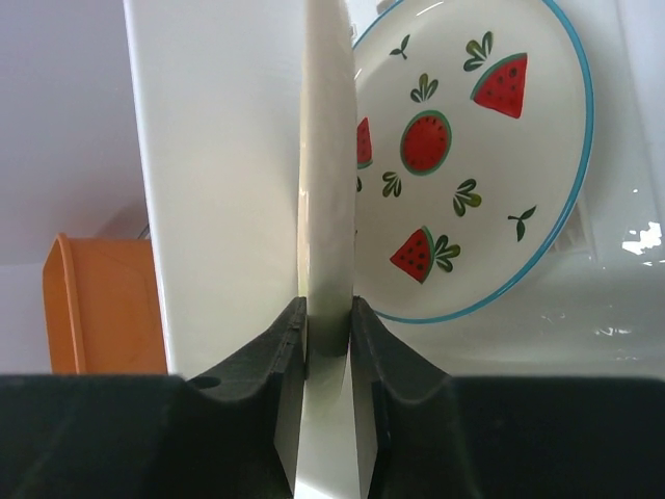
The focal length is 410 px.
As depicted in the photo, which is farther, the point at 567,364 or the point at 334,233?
the point at 567,364

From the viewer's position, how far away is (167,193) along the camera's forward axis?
274 mm

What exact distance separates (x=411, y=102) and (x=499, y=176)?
84 mm

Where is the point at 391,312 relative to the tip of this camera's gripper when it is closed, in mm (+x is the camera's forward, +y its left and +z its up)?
(113, -39, -18)

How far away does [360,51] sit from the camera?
297mm

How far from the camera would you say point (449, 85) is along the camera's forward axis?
0.799 feet

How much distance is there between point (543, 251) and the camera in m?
0.192

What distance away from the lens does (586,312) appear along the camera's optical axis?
0.687 ft

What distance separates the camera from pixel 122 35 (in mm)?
373

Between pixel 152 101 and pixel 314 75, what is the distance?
19.7cm

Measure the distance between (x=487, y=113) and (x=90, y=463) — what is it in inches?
9.38

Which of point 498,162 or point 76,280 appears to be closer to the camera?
point 498,162

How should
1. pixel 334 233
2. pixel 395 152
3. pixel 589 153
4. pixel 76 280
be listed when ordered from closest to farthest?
pixel 334 233
pixel 589 153
pixel 395 152
pixel 76 280

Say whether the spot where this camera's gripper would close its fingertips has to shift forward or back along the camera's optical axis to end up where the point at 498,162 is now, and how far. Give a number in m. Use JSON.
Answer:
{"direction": "forward", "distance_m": 0.069}

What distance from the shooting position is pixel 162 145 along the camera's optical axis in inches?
10.85

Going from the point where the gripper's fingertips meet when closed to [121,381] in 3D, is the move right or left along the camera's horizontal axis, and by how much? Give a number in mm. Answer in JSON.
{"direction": "left", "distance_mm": 17}

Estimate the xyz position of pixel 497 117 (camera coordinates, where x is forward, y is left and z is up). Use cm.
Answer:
(21.9, -8.9, 7.4)

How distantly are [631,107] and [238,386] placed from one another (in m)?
0.200

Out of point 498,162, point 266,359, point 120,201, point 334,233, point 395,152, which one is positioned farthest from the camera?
point 120,201

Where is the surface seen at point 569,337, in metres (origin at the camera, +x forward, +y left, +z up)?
(0.220, -0.129, -0.045)

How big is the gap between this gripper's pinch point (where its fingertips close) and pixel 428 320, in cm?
10.5

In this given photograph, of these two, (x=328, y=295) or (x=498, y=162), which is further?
(x=498, y=162)

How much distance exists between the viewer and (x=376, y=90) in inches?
11.41

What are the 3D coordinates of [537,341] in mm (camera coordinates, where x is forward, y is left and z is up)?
(234, -118, -50)

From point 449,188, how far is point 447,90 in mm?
60

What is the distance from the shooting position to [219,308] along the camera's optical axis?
10.78 inches

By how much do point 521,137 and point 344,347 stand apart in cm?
15.0
